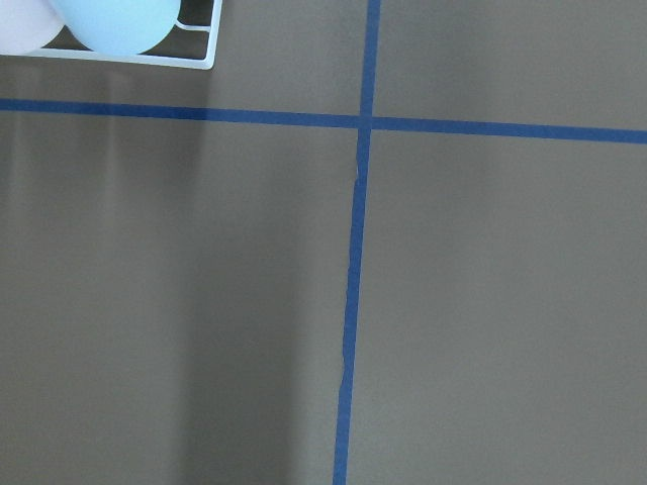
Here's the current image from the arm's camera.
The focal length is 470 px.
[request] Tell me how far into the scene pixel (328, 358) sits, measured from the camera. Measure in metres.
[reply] 0.360 m
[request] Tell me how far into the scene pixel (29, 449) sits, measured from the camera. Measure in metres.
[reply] 0.372 m
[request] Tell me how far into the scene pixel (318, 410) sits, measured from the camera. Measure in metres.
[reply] 0.359 m
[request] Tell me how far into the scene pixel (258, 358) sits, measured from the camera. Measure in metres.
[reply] 0.363 m
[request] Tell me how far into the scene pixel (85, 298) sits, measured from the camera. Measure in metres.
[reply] 0.373 m
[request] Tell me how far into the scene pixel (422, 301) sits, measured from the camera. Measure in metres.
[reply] 0.357 m
